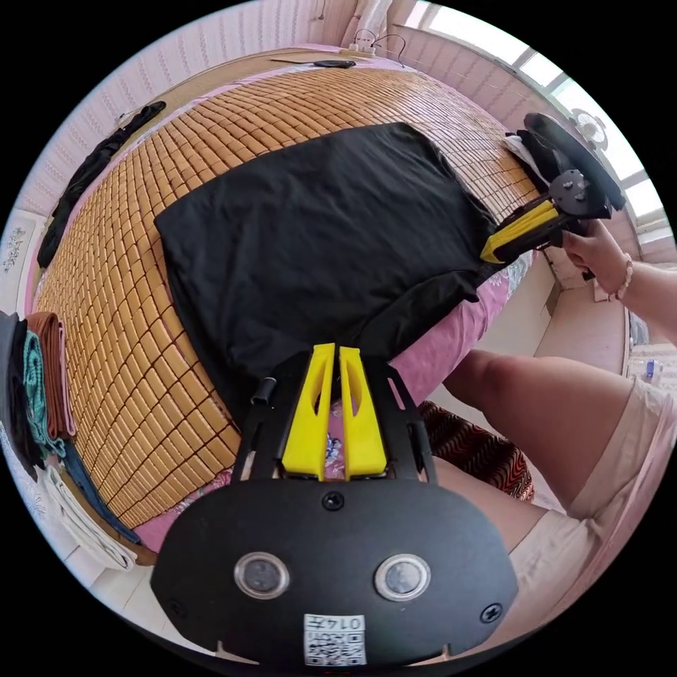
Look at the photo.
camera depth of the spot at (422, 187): 24.2 centimetres
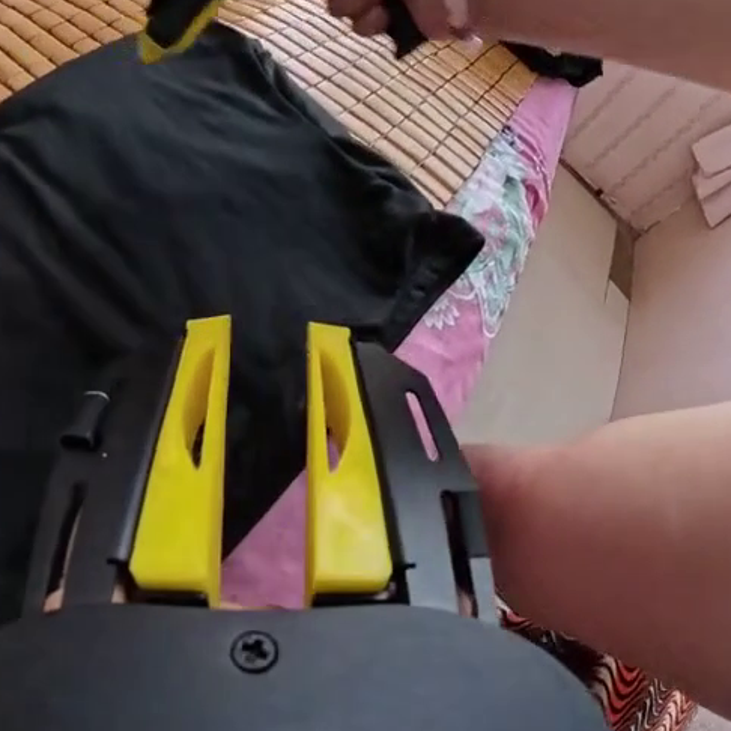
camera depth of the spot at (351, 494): 7.9 centimetres
